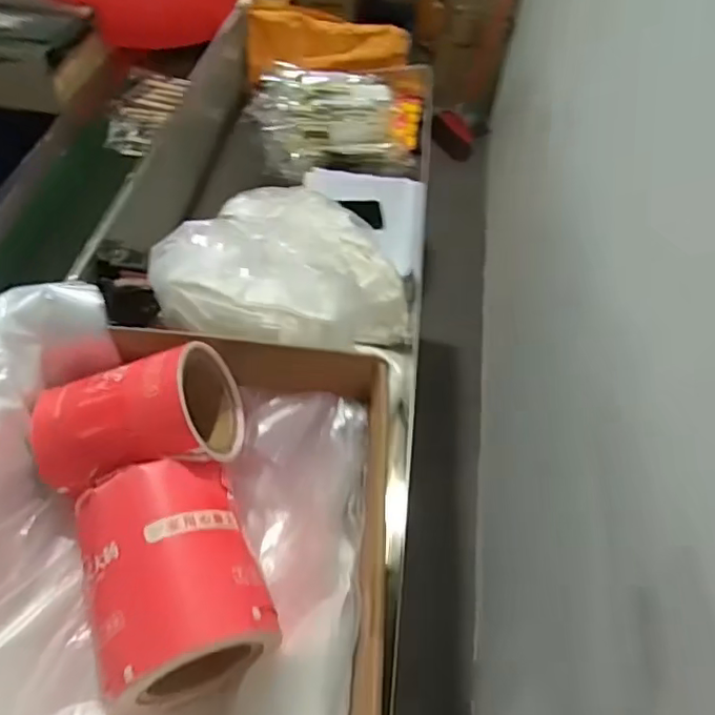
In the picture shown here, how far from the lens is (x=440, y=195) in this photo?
253.9 centimetres

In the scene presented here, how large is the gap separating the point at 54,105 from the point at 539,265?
53.47 inches

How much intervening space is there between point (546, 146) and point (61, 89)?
1.315 m

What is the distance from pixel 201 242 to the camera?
62.3 cm

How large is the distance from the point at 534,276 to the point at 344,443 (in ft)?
4.169

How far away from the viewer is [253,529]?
1.822 feet

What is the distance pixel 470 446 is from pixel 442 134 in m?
1.531

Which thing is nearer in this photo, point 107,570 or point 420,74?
point 107,570

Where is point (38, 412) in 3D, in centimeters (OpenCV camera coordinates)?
(-26.8, 4.6, 51.4)

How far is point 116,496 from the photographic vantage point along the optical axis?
0.465 metres

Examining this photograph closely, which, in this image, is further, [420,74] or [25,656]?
[420,74]

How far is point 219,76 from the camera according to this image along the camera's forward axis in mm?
1177

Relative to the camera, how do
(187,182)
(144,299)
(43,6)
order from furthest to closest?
(43,6), (187,182), (144,299)

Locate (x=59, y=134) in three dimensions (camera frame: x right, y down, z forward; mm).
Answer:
(-741, -555, 1518)

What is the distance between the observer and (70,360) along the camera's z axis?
537 millimetres

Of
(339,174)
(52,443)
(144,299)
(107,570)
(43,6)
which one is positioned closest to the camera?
(107,570)

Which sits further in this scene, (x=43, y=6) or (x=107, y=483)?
(x=43, y=6)

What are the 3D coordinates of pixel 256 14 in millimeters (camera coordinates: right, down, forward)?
(-252, -851, 1515)

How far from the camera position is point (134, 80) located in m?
1.601

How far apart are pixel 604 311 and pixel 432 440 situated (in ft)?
2.175

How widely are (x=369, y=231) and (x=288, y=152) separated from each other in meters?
0.375

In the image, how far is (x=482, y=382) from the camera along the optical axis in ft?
6.257

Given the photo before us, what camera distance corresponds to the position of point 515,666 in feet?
3.551
